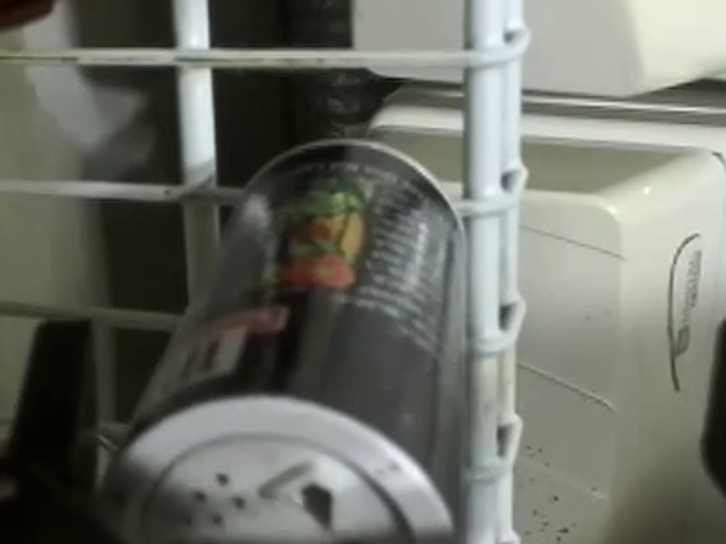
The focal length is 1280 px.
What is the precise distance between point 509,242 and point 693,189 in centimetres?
27.8

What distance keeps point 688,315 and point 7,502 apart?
0.421 meters

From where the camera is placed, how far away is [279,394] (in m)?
0.142

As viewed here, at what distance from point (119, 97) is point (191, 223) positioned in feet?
1.795

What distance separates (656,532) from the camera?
540mm

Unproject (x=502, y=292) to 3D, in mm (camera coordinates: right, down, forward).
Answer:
(24, 4, 234)

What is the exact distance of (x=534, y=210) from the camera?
459 millimetres

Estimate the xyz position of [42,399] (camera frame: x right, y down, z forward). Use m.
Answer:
(-0.034, 0.014, 0.133)

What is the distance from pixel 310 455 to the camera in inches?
5.53

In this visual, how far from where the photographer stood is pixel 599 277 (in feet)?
1.513

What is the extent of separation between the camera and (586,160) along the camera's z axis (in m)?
0.491

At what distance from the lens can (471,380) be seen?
231mm

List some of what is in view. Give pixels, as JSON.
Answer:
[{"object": "white wire shelf", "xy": [490, 102]}, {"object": "dark can", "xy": [328, 329]}]

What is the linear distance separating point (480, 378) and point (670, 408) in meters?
0.303

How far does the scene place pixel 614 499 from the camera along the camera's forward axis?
0.499 meters
